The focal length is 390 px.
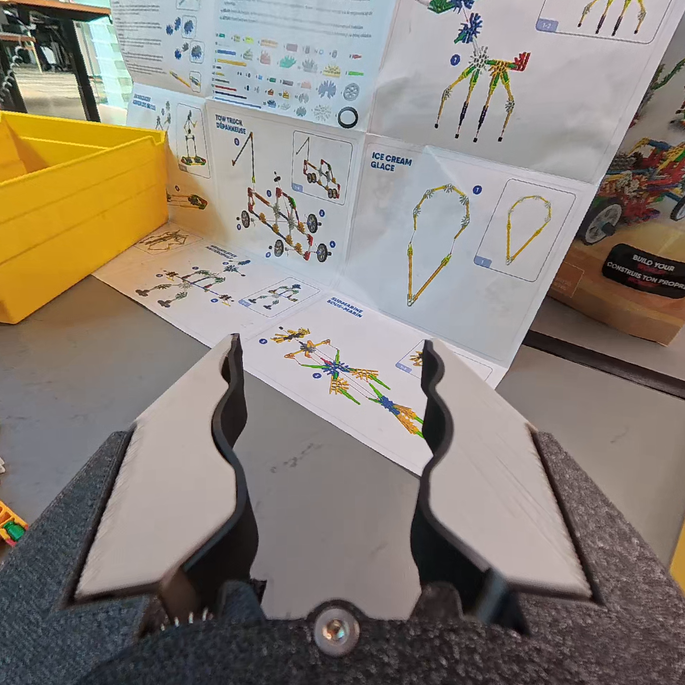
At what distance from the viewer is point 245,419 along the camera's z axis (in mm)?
124

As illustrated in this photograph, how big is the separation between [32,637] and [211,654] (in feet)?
0.089

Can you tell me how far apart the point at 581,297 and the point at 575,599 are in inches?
16.58

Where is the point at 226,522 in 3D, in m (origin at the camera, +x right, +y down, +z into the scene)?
(-0.021, 0.033, 0.067)

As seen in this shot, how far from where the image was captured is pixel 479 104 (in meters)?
0.316

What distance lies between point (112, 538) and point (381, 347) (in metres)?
0.288

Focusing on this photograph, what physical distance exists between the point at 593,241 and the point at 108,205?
47.9 cm

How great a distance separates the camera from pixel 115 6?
47.3cm

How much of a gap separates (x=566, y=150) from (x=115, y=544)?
35.3cm

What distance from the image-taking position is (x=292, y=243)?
439 mm

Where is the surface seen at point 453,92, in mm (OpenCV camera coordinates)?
(84, -186, 321)

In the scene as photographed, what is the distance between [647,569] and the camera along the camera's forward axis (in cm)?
6.1

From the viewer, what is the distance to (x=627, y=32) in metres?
0.277

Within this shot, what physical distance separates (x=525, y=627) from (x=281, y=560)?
157 millimetres

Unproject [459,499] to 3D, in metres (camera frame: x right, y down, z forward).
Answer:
(0.022, 0.031, 0.073)

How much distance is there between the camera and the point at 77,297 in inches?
14.34

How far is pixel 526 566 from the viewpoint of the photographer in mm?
61

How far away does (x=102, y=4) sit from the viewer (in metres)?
4.630
